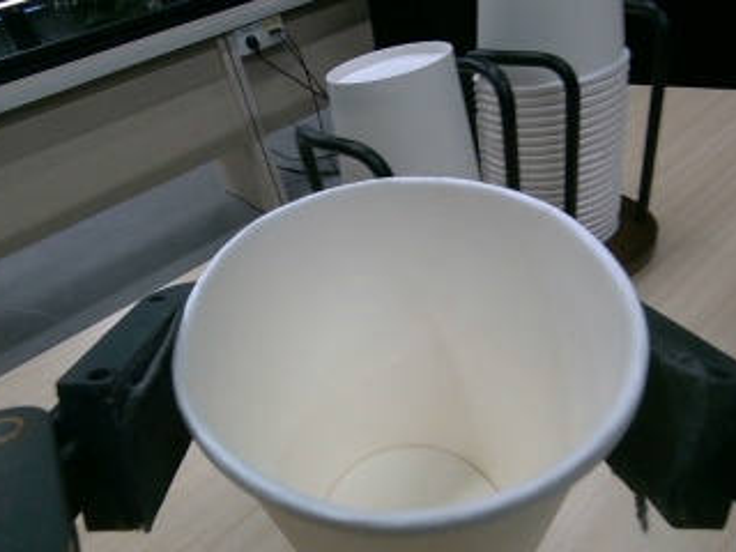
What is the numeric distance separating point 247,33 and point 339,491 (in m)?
1.61

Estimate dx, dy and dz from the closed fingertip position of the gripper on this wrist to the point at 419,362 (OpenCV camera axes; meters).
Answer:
(0.008, 0.013, 0.009)

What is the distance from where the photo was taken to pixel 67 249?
6.570 feet

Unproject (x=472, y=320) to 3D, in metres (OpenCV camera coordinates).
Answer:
(0.022, 0.010, 0.107)

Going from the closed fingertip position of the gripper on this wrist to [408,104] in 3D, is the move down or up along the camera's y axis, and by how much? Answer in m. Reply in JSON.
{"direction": "up", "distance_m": 0.074}

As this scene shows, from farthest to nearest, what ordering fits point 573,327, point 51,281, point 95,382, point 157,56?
point 51,281
point 157,56
point 573,327
point 95,382

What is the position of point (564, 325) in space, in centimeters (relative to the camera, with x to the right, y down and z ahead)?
(3.4, 0.9, 8.8)

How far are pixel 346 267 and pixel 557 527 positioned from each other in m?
0.14

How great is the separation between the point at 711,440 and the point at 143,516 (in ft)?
0.26

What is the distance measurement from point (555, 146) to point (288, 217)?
0.662 feet

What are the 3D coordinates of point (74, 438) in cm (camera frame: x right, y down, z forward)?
(-3.9, 2.2, 6.4)

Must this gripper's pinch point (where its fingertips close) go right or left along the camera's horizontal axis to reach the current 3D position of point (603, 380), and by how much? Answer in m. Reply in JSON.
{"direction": "right", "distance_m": 0.031}

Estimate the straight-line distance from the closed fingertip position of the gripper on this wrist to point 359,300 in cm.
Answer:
0.8

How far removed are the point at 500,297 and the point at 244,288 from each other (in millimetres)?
49

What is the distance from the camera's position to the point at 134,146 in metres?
1.41

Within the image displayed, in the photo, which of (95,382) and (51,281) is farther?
(51,281)

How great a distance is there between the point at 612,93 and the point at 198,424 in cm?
25.4

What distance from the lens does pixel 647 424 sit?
0.249ft

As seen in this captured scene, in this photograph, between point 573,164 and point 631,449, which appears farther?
point 573,164

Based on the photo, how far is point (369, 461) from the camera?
14.3 cm

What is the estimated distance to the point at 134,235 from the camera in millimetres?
1970

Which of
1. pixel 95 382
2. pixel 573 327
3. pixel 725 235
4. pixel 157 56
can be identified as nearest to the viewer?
pixel 95 382

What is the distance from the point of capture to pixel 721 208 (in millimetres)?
317

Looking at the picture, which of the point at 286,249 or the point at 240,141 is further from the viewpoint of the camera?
the point at 240,141

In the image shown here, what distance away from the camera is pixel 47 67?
0.88 m

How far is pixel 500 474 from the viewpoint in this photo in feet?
0.40

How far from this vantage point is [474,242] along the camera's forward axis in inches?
3.83
